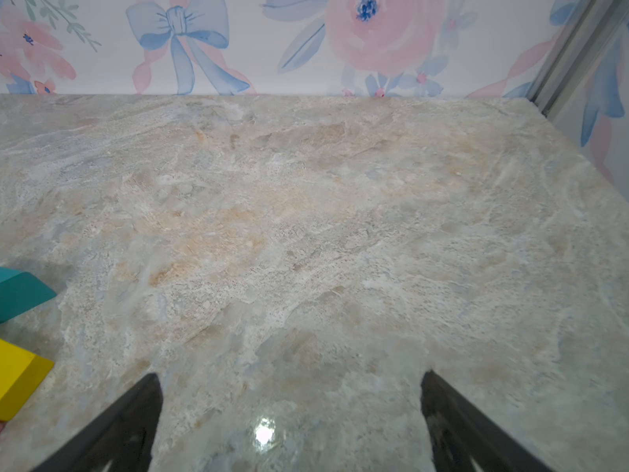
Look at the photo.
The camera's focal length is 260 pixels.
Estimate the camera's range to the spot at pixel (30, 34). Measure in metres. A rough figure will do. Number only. 0.36
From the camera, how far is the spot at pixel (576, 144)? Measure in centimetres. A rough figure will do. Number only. 34
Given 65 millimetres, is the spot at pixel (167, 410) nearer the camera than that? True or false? False.
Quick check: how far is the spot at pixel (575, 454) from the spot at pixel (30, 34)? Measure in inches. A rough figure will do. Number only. 28
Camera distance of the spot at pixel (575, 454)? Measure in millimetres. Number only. 140
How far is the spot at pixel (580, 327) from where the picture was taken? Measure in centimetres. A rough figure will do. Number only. 18
